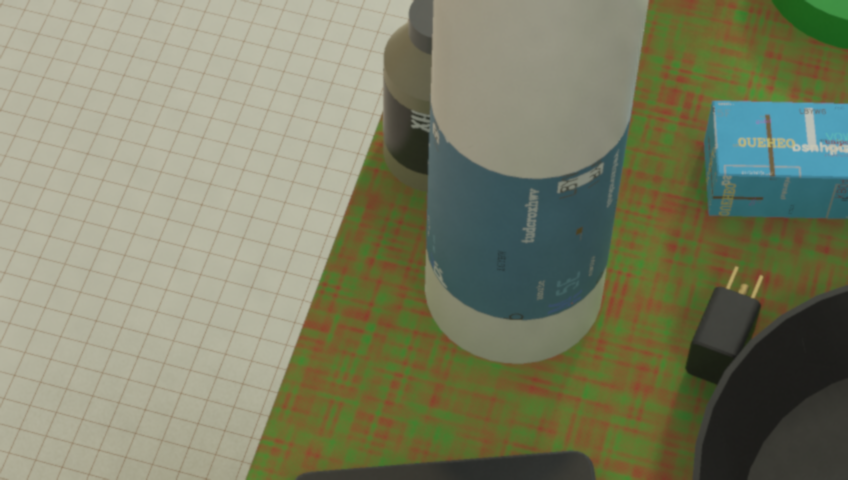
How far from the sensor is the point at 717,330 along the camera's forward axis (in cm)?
103.4

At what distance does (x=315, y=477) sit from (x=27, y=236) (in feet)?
3.861

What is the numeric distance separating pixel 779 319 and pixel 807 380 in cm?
4.0

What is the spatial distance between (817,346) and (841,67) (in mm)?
193

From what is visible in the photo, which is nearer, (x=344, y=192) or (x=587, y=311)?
(x=587, y=311)

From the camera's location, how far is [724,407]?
1.002m

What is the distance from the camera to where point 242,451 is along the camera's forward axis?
2.006 m

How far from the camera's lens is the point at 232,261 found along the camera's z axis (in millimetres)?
2122

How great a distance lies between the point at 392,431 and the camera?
3.398 ft

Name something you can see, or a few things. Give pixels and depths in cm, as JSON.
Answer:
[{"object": "charger", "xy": [723, 330], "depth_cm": 103.4}]

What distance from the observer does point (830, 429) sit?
1035mm

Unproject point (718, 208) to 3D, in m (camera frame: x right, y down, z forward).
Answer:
(0.149, -0.016, 1.101)

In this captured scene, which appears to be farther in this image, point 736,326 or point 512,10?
point 736,326

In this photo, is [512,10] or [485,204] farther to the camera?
[485,204]

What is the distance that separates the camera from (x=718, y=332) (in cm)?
103.3

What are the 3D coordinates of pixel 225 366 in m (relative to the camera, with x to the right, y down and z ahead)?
(-0.187, 0.119, 2.056)

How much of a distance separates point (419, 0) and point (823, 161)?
0.715 ft

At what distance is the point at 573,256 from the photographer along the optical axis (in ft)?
3.247
